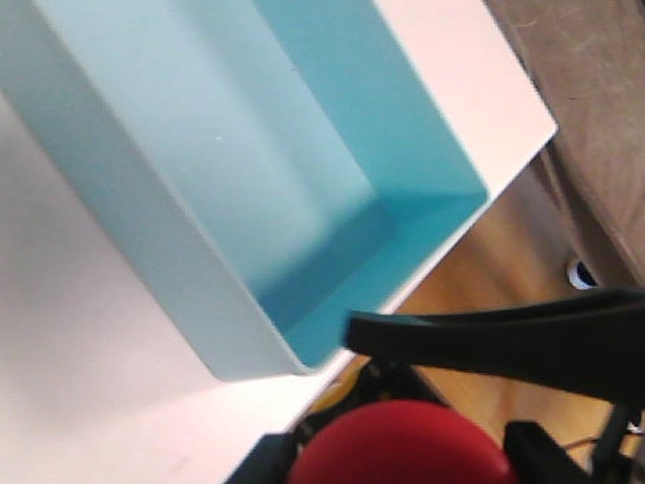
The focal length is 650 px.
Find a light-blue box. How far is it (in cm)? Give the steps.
Pixel: (251, 135)
Endpoints: (94, 214), (374, 6)
Apparent size = √((374 − 94)² + (214 − 6)²) = 349 px
Physical size ≈ 24.5 cm
Distance from the camera = focal length × physical size ÷ apparent size = 650 × 24.5 ÷ 349 = 45.6 cm
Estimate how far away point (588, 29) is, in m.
0.925
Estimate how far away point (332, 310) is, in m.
0.459
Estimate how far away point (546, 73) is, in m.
0.818
